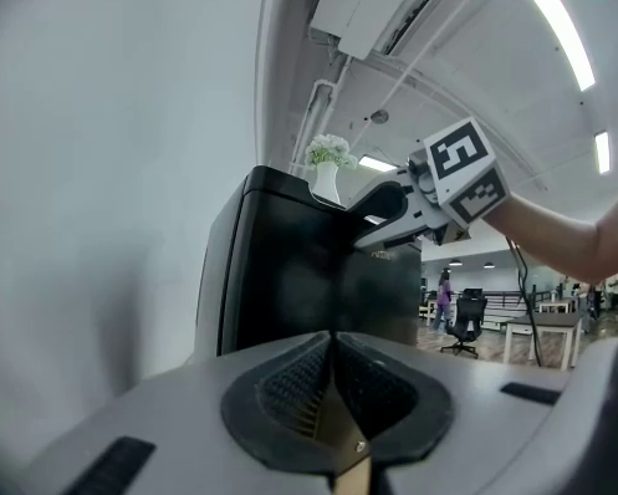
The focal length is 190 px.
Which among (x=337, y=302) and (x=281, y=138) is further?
(x=281, y=138)

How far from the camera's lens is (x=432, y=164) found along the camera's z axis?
0.510ft

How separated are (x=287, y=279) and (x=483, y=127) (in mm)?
3616

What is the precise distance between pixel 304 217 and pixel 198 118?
0.546 meters

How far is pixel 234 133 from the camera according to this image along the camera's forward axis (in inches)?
33.73

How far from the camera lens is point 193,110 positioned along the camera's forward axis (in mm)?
419

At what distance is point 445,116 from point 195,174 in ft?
10.959

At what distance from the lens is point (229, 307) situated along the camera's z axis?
177 mm

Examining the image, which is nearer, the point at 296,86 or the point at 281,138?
the point at 296,86

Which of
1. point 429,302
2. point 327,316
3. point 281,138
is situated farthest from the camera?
point 429,302

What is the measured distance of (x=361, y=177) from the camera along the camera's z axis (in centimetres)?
405.2

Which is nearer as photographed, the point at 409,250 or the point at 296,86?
the point at 409,250

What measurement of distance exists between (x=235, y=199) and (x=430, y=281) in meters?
6.077

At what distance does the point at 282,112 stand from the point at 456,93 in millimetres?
2489

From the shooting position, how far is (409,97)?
1958 millimetres

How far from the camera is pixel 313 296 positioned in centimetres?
22.0

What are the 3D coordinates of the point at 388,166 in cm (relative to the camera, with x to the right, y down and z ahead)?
(120.2, -125.4, 255.8)

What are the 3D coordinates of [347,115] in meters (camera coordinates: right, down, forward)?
(0.575, -2.127, 2.562)

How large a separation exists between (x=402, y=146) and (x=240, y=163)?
3086mm

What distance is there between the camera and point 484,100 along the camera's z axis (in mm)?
1427

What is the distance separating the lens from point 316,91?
1522 millimetres

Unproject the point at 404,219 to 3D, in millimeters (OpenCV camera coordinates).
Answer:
(109, -32, 195)

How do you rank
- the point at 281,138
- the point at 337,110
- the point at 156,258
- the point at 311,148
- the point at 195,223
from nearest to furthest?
the point at 156,258
the point at 311,148
the point at 195,223
the point at 337,110
the point at 281,138
